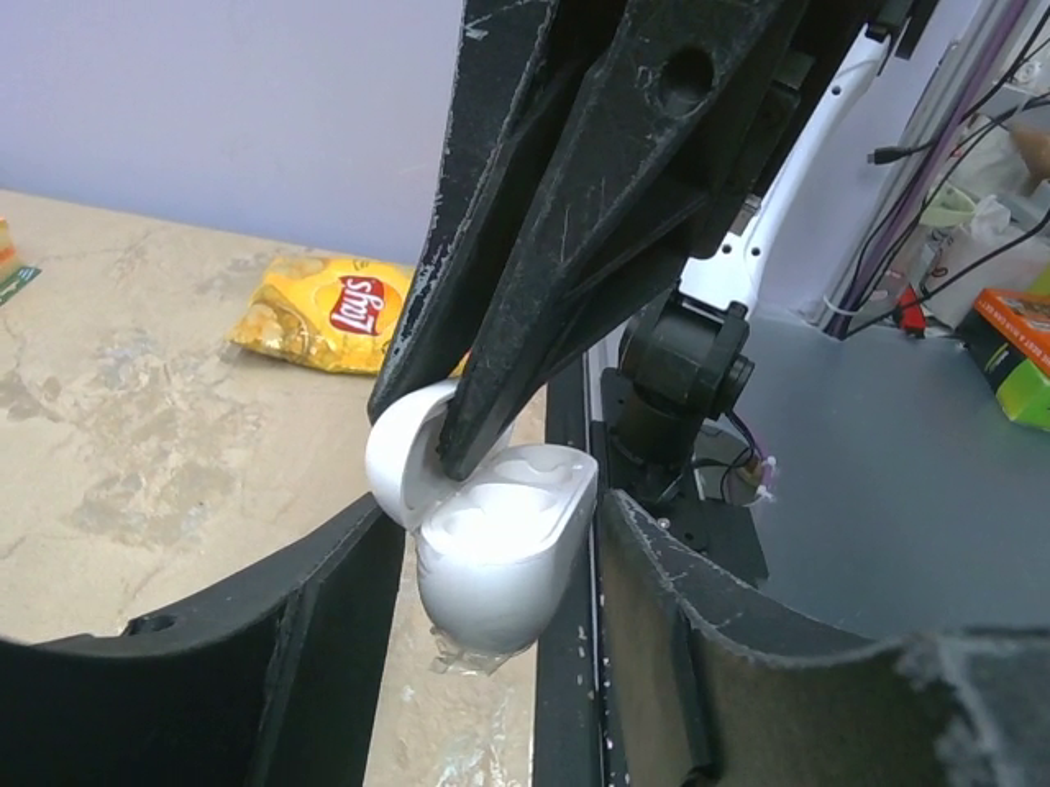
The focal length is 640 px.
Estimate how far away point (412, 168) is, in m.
0.675
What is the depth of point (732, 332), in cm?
41.0
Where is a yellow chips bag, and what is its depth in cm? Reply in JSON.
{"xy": [322, 312], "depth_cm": 56.4}
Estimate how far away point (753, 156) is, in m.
0.127
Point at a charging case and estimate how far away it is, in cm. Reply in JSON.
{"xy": [497, 533], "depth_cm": 10.9}
